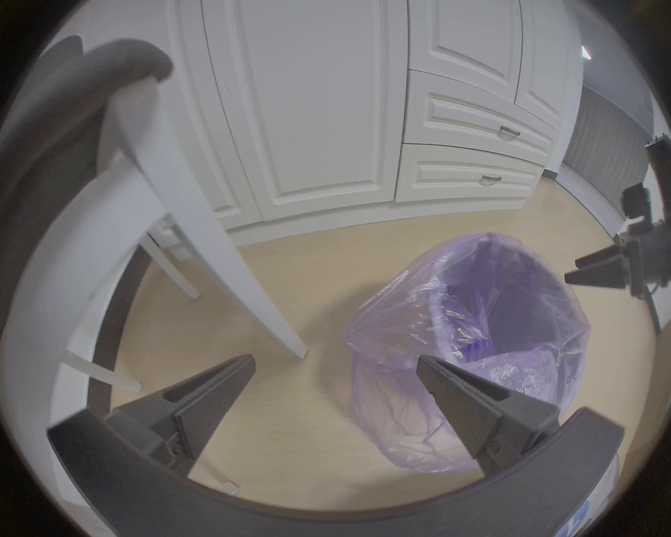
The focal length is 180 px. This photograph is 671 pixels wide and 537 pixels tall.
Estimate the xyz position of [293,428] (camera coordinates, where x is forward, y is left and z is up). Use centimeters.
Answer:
(26.2, 7.8, -29.4)

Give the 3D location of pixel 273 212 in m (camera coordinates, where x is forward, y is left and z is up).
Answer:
(0.489, 0.177, 0.164)

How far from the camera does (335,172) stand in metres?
0.43

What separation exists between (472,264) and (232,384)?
266 mm

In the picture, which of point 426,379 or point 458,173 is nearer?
point 426,379

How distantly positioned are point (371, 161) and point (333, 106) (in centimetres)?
16.7

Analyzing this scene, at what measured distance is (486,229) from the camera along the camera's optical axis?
1.855 ft

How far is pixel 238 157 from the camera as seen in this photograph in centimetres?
35.2

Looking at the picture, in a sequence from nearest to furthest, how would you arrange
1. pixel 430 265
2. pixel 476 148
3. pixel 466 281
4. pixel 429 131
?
pixel 430 265
pixel 466 281
pixel 429 131
pixel 476 148

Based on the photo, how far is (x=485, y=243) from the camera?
192 millimetres

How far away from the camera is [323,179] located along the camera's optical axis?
0.45 m

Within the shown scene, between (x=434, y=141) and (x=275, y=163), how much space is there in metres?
0.42

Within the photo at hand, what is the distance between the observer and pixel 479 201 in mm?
582

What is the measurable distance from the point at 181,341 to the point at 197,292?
14.6 centimetres

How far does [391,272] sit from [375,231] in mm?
172

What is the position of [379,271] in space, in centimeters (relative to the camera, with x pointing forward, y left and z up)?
(47.7, -11.9, -0.4)

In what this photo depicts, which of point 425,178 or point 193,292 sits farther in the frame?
point 425,178

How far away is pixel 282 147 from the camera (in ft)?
1.18

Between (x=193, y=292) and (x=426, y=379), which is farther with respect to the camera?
(x=193, y=292)

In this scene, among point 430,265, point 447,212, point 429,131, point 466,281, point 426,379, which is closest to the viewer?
point 426,379

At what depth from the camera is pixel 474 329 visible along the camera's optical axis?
17.2 centimetres

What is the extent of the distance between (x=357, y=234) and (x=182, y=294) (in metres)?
0.60

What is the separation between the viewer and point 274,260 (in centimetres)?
52.6
